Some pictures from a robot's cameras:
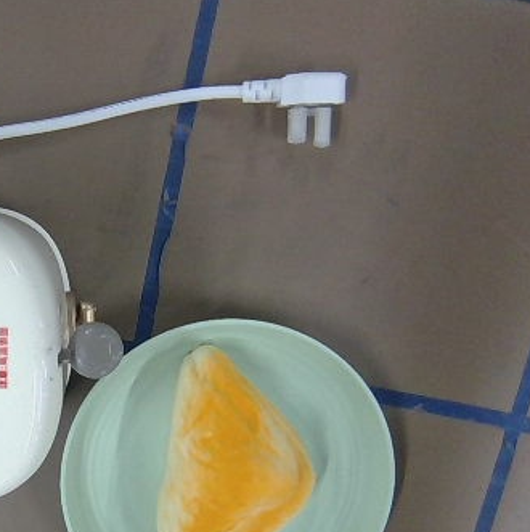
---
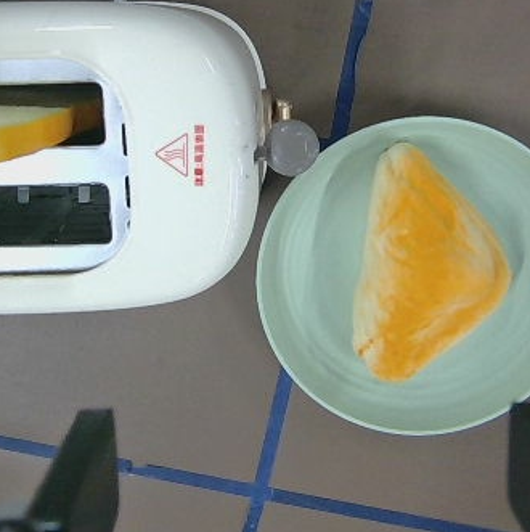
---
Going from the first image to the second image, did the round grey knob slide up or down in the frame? Up.
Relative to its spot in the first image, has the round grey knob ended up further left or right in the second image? Right.
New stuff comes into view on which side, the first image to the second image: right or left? Left.
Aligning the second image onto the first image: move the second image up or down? Down.
